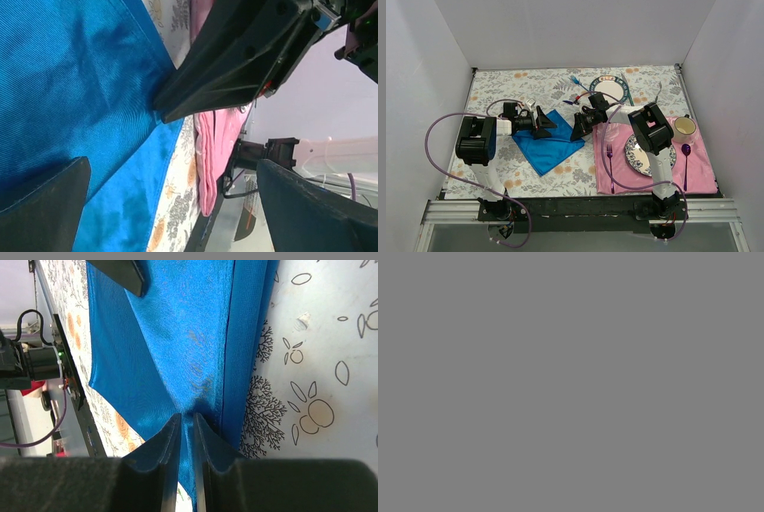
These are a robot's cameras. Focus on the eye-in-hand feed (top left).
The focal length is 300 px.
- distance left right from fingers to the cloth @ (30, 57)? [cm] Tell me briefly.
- Probably 5.7cm left.
